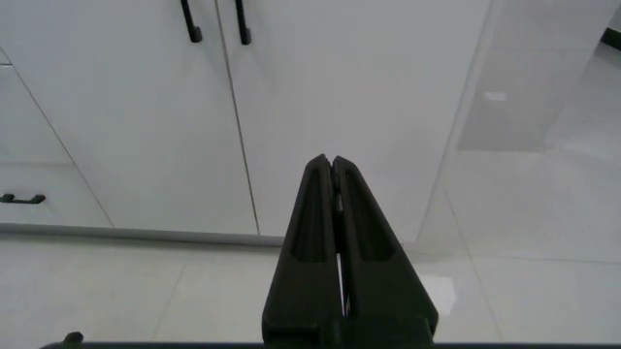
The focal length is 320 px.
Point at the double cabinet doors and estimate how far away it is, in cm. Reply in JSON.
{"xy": [340, 87], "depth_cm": 52.5}
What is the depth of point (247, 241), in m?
0.877
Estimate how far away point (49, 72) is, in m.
0.549
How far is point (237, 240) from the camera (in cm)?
87.3
